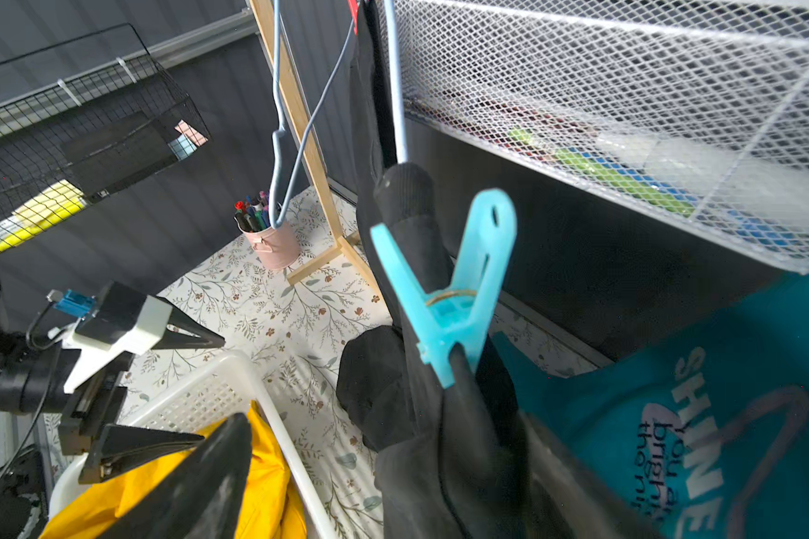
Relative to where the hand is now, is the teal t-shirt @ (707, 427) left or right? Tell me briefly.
Right, as far as I can tell.
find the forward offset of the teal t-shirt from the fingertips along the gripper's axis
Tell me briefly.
88 mm forward.
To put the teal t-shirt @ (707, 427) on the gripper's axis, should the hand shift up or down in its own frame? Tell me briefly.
You'd move down.
